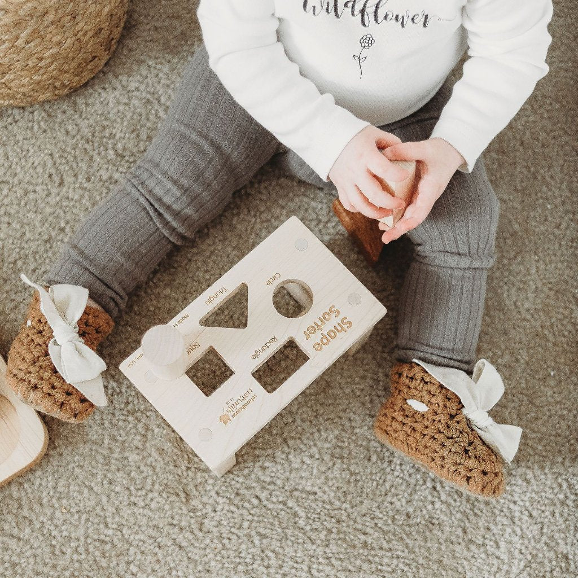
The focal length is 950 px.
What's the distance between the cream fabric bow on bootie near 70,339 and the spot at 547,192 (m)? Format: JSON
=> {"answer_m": 0.470}
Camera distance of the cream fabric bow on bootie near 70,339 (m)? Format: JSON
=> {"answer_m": 0.761}
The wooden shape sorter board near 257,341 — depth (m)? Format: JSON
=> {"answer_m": 0.745}
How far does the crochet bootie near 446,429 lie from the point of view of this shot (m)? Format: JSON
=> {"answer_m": 0.782}
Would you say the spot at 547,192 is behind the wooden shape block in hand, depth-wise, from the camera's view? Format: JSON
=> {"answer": true}
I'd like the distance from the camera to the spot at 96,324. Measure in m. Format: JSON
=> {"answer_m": 0.791}
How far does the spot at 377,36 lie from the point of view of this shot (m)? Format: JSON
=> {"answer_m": 0.724}
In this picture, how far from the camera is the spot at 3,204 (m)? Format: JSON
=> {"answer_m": 0.885}
